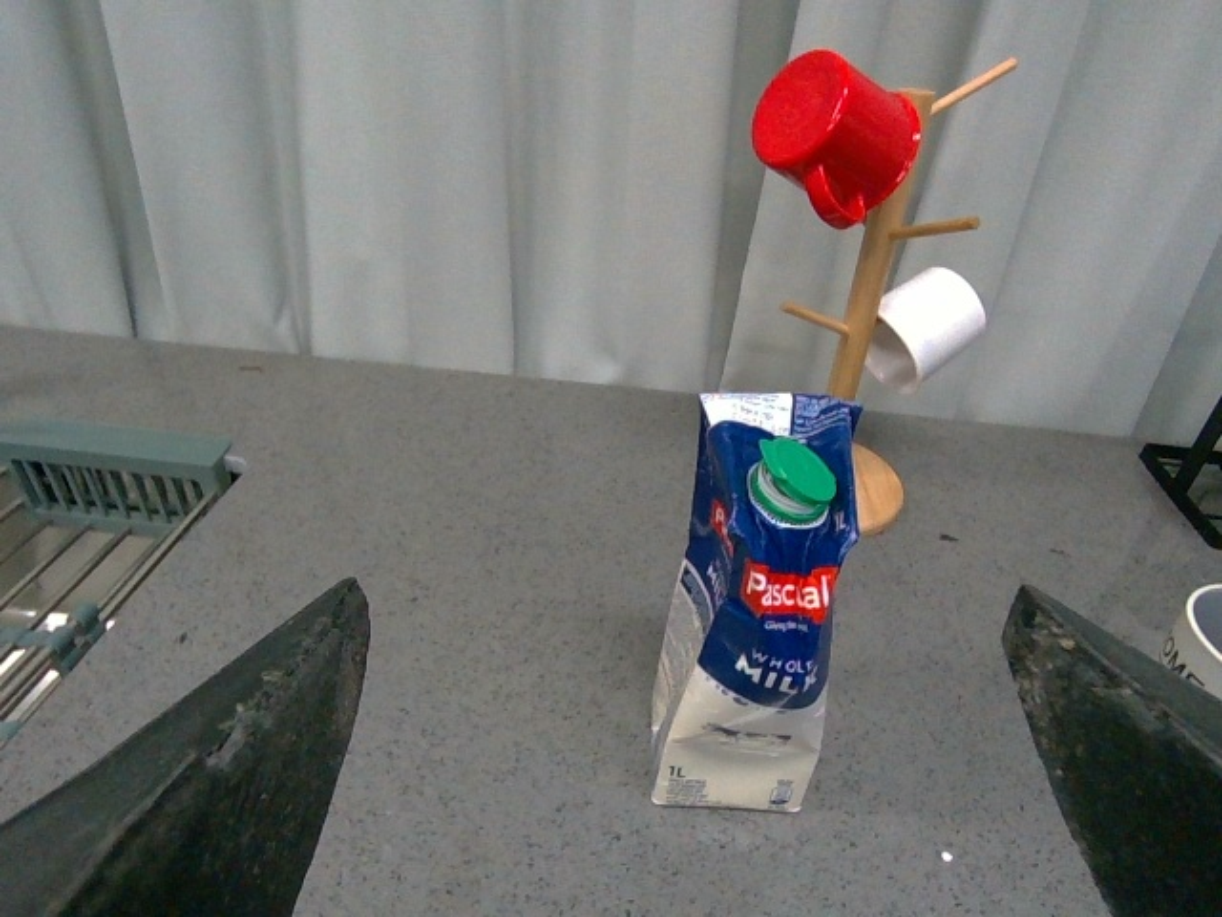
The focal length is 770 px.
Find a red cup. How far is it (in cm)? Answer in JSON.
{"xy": [842, 134], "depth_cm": 40.4}
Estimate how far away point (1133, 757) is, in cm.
7.8
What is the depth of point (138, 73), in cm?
61.2
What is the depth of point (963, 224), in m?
0.437
